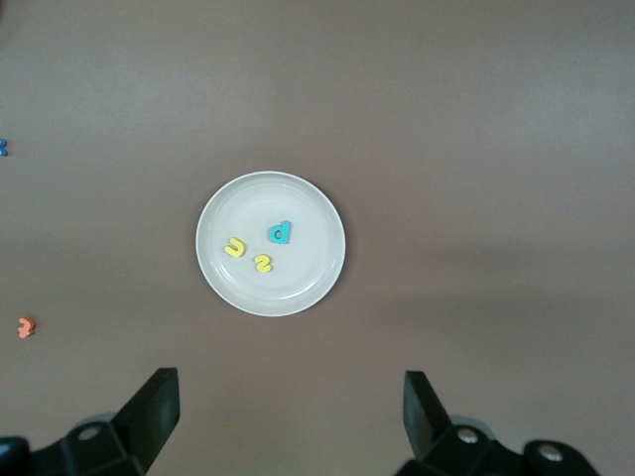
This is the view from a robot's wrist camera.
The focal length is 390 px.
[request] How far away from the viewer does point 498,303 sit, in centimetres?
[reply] 54.1cm
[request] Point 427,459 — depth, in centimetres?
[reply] 9.3cm
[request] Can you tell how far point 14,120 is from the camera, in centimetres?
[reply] 50.7cm
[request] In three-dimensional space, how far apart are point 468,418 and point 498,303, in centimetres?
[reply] 18.5cm
